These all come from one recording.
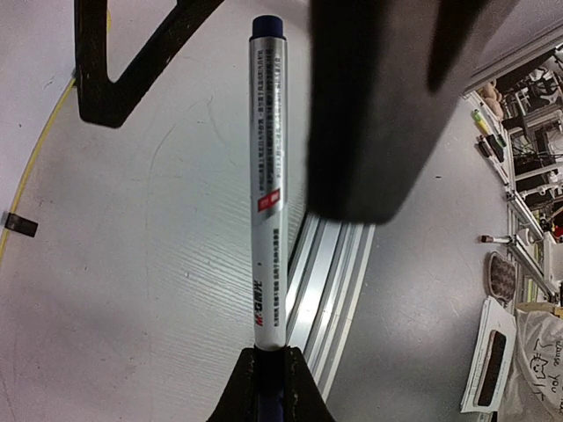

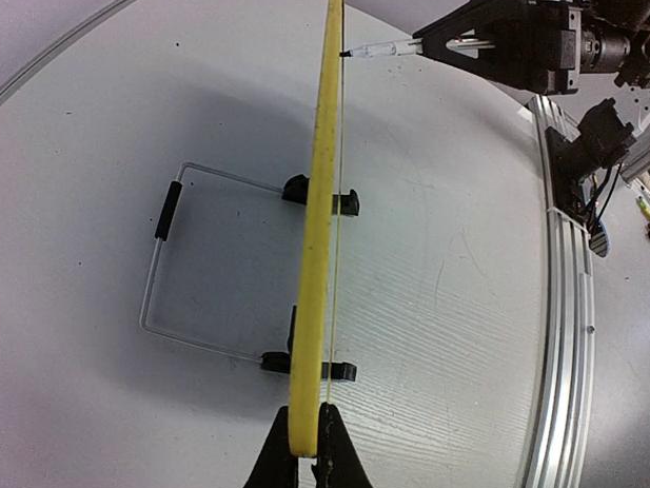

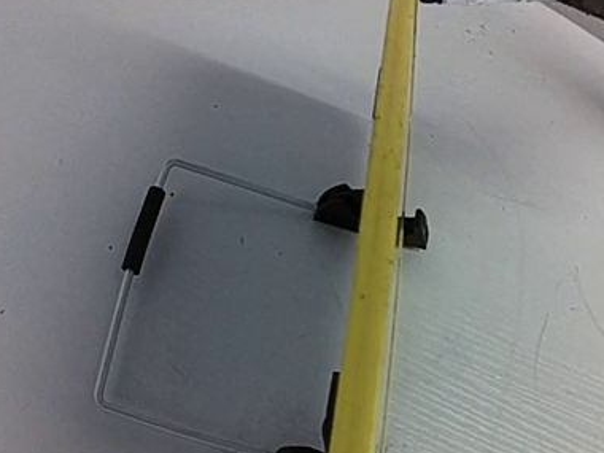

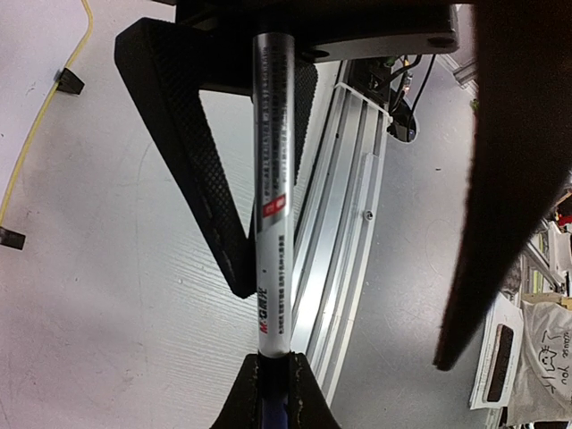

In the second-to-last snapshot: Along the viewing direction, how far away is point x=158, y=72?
391 millimeters.
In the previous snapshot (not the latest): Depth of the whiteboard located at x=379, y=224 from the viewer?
87 millimeters.
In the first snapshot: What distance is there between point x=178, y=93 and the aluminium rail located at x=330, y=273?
256 millimeters.
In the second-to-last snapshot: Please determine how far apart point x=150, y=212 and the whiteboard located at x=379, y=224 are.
253 millimeters.
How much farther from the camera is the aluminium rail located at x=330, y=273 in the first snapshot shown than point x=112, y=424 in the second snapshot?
104 millimeters.
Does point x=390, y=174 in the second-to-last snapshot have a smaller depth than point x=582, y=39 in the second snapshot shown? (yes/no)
Yes.
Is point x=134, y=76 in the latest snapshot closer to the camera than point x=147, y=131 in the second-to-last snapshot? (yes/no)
Yes.
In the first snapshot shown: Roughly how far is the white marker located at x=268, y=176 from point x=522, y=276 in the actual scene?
797 millimeters.
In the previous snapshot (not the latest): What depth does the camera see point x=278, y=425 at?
276 millimeters.
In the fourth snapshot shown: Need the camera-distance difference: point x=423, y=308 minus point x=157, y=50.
301 millimeters.
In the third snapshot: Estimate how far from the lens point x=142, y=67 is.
391 millimeters.
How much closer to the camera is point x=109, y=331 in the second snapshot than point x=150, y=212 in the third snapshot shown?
76 millimeters.
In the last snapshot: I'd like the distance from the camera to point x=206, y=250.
272 millimeters.
